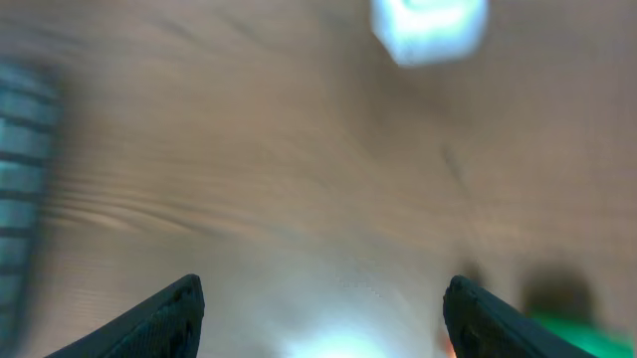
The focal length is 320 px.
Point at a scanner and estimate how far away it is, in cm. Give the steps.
Location: (429, 28)
Endpoints: (374, 33), (483, 33)
Apparent span = 483 - 374 = 109 px
Real span ≈ 10.9 cm
Depth = focal length * real span / apparent span = 320 * 10.9 / 109 = 32.0 cm
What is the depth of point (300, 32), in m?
0.347
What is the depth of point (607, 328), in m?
0.279
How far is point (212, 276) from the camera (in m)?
0.326
